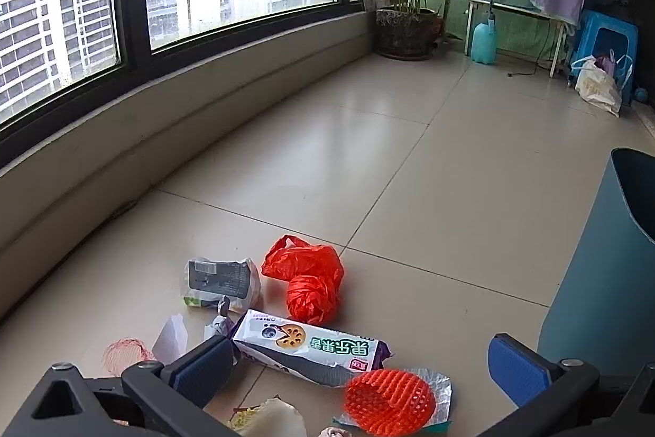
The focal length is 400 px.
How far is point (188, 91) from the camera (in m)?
0.801
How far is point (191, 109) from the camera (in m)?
0.823
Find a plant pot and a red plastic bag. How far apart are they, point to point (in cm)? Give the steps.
Plant pot: pixel (405, 36), depth ≈ 157.6 cm
Red plastic bag: pixel (313, 270), depth ≈ 55.3 cm
Offset in the image plane ≈ 99.0 cm
Depth offset = 157.6 - 55.3 = 102.3 cm
Distance = sqrt(offset in the image plane^2 + depth offset^2) = sqrt(99.0^2 + 102.3^2) = 142.4 cm
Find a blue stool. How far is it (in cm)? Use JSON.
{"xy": [601, 33], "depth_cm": 142.2}
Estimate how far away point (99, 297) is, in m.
0.529
